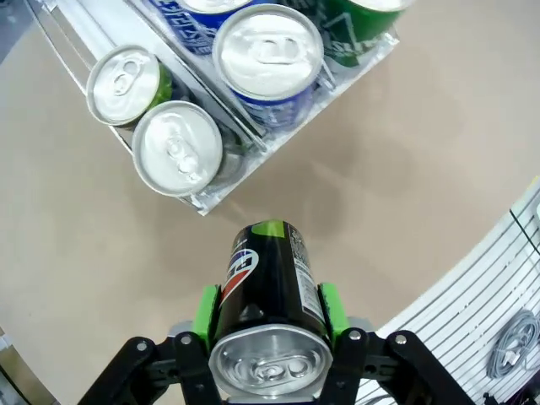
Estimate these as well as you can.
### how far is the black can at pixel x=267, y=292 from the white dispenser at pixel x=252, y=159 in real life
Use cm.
17.4

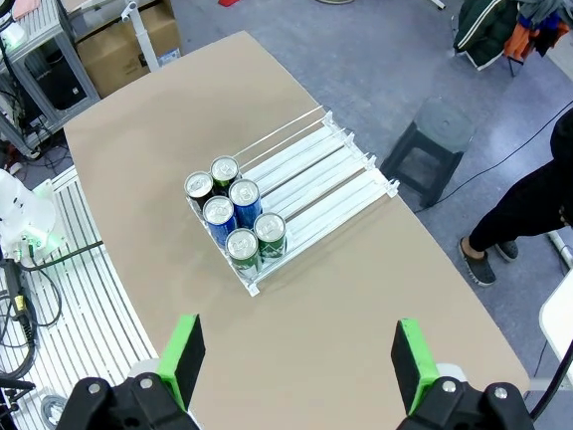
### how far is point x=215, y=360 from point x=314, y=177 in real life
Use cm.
42.6

